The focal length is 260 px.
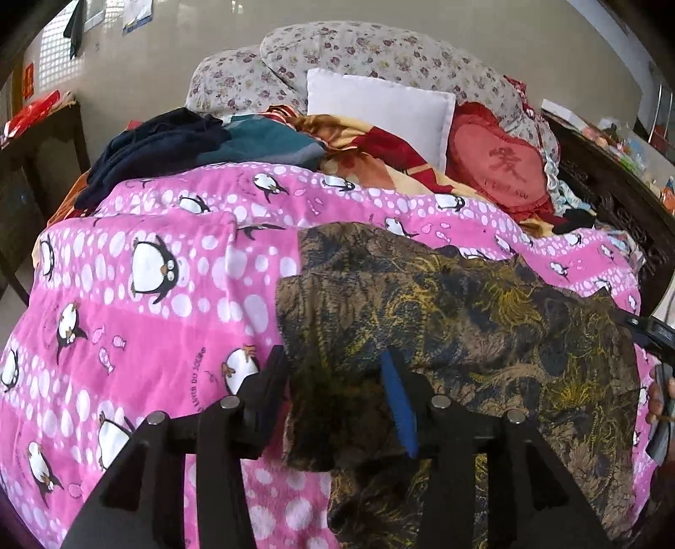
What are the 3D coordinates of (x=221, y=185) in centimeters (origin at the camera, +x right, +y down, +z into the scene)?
(-14.9, -12.7, 29.6)

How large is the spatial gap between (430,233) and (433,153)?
376 millimetres

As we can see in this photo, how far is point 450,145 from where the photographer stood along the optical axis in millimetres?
606

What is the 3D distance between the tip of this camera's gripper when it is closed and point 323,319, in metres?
0.018

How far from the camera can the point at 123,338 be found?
14.4 centimetres

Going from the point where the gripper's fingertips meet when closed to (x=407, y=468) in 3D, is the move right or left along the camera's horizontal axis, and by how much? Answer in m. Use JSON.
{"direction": "right", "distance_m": 0.041}

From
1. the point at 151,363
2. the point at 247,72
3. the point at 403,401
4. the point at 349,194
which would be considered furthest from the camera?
the point at 247,72

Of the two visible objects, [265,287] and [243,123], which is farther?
[243,123]

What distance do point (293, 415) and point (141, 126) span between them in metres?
0.495

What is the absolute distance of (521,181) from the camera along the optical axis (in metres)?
0.551

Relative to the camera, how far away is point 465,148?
23.34 inches

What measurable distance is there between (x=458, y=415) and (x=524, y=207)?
727 mm

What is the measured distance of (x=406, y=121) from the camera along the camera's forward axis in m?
0.537

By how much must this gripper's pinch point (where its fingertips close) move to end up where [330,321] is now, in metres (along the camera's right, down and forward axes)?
(-0.003, -0.014, 0.006)

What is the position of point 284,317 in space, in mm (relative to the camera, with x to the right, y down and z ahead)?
(-27, 18, 133)

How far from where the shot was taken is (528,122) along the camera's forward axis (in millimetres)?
603

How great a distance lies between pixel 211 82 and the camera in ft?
1.720

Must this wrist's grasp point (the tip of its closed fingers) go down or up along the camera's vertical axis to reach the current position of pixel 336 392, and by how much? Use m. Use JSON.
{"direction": "down", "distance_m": 0.023}

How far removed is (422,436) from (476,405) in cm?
11.1

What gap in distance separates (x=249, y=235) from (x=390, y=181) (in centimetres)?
37.4

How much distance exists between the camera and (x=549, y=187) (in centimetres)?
52.4

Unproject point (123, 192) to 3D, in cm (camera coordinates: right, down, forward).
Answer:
(-30.6, -13.0, 26.1)

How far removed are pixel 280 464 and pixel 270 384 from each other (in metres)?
0.078

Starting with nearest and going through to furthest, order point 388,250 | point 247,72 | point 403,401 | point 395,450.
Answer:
point 403,401, point 395,450, point 388,250, point 247,72

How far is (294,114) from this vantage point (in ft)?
1.762

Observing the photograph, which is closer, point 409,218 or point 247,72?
point 409,218

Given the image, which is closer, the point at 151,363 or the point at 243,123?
the point at 151,363
